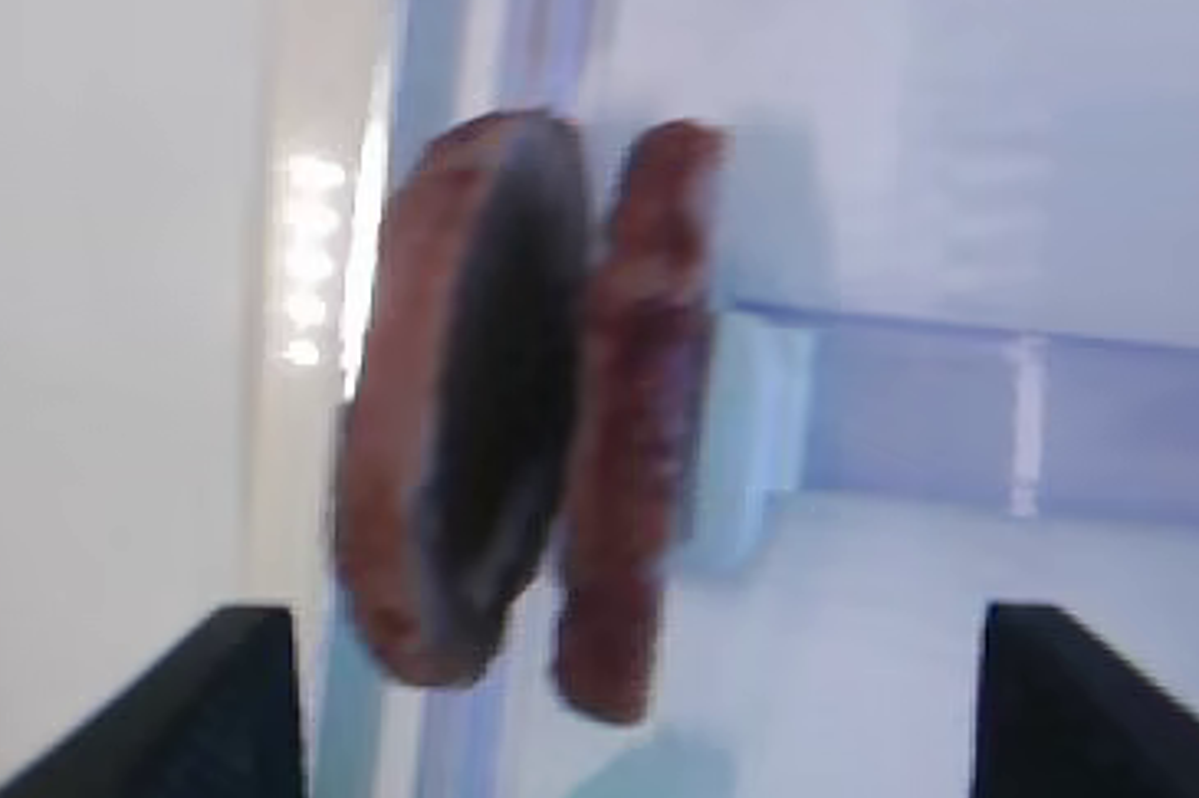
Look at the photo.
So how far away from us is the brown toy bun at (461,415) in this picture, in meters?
0.216
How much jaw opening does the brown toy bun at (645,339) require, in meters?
0.016
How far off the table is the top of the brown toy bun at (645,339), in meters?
0.094
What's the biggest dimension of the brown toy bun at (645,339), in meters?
0.086
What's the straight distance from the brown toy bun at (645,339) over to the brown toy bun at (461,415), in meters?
0.028
